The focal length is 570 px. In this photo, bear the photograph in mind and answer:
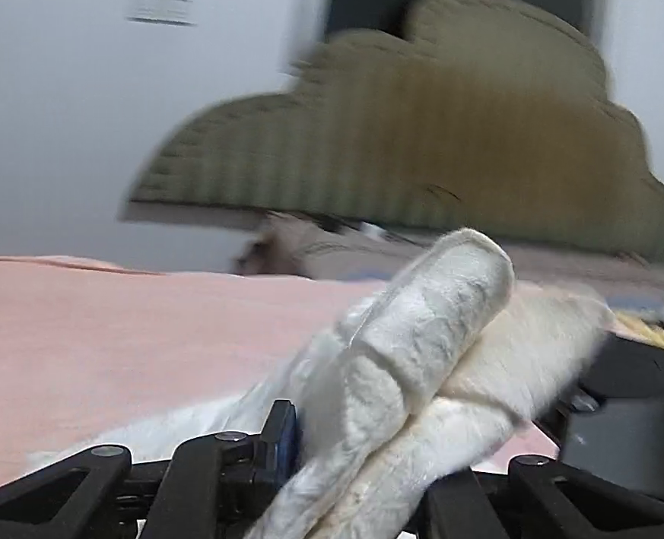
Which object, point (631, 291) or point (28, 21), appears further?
point (631, 291)

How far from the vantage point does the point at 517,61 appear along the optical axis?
163.0 cm

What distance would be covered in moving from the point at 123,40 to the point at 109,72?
0.091 meters

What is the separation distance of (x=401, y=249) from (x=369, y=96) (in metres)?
0.437

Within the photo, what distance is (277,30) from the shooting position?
145.4 cm

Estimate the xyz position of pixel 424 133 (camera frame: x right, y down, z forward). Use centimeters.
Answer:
(26.3, -38.8, 159.2)

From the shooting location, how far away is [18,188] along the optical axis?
52.92 inches

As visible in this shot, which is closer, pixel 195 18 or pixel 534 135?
pixel 195 18

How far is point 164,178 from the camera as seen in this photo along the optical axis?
4.664 feet

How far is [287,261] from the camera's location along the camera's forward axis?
1277 millimetres

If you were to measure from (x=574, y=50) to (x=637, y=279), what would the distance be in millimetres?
781

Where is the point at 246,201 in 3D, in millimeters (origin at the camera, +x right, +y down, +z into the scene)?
(-223, -180, 1490)

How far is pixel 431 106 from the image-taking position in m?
1.577

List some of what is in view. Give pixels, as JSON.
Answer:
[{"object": "cream pants", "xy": [413, 375]}]

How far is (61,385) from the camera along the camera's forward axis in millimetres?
434

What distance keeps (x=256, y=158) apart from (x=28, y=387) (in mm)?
1126

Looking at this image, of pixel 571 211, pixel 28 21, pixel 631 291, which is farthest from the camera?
pixel 571 211

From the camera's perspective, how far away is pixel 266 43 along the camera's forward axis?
1.454 metres
